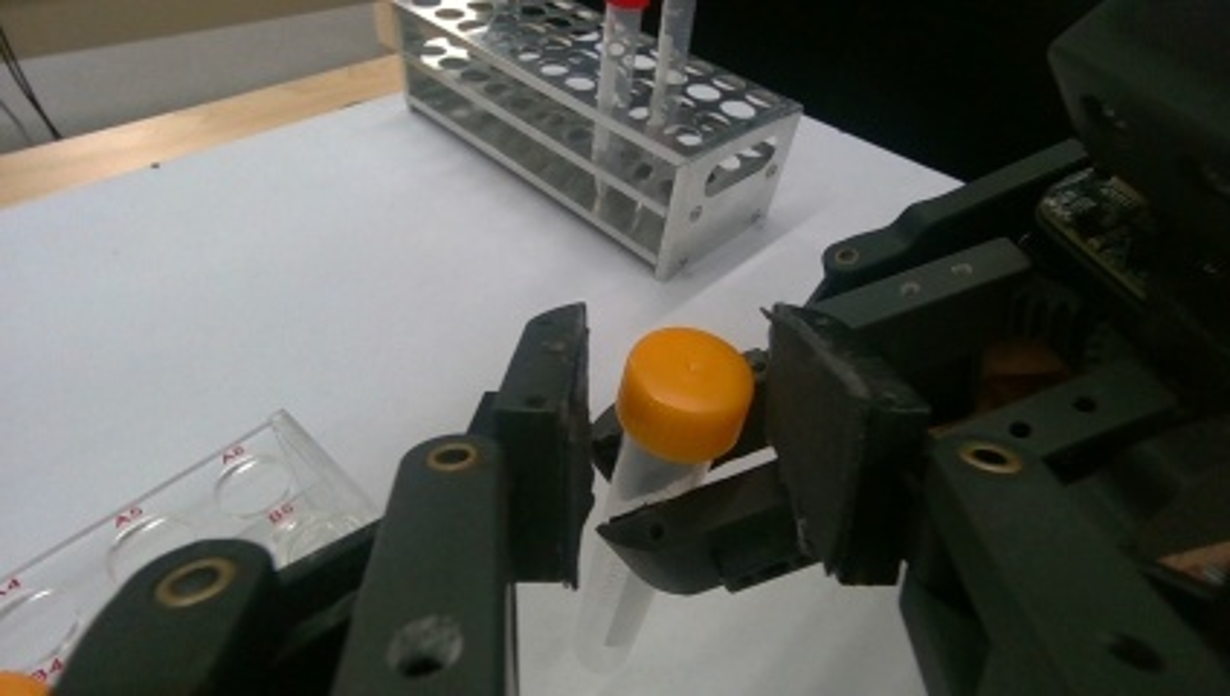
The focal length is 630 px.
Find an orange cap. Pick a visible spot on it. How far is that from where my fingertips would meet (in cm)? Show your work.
Where the fingertips would meet: pixel (670, 359), depth ~ 11.2 cm
Orange cap: pixel (686, 390), depth ~ 9.9 cm
Forward = object depth - fingertip depth = 9.9 - 11.2 = -1.3 cm
Right of the fingertips ~ 0.1 cm
Down from the fingertips ~ 0.5 cm
Straight-line distance = sqrt(forward**2 + right**2 + down**2) = sqrt((-1.3)**2 + 0.1**2 + 0.5**2) = 1.4 cm
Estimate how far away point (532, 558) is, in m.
0.083
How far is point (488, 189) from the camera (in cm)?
38.3
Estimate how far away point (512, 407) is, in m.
0.077
